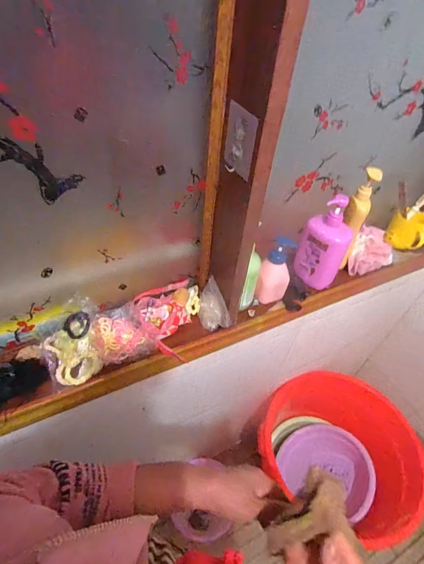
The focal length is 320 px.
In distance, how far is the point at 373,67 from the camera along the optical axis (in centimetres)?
55.2

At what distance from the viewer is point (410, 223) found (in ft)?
2.789

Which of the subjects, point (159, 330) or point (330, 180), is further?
point (330, 180)

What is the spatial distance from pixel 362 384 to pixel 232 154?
3.371ft

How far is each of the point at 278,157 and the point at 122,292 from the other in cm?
39.7

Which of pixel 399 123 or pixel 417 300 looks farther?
pixel 417 300

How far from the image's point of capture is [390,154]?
727mm

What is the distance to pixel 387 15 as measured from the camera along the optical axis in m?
0.500

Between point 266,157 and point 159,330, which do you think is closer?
point 266,157

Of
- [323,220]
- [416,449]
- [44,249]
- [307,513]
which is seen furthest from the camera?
[416,449]

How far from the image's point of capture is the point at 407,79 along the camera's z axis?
60.4cm

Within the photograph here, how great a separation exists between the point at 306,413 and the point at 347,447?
181 millimetres

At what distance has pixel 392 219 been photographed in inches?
34.69

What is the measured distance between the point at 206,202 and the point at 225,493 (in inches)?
17.80

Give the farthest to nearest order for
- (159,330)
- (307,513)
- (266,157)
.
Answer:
1. (159,330)
2. (266,157)
3. (307,513)

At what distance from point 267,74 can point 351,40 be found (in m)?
0.254

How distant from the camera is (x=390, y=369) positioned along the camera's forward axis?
134.4 cm

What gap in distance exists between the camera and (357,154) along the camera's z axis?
68.2 centimetres

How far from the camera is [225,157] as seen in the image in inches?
19.32

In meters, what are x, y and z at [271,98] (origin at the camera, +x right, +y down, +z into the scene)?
(0.069, -0.211, 0.371)

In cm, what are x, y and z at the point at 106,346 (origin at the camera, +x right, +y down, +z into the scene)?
(-19.3, 11.8, 59.0)

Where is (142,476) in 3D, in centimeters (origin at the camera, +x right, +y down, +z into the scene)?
(-9.0, 25.3, 41.7)

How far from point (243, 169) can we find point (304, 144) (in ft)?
0.670
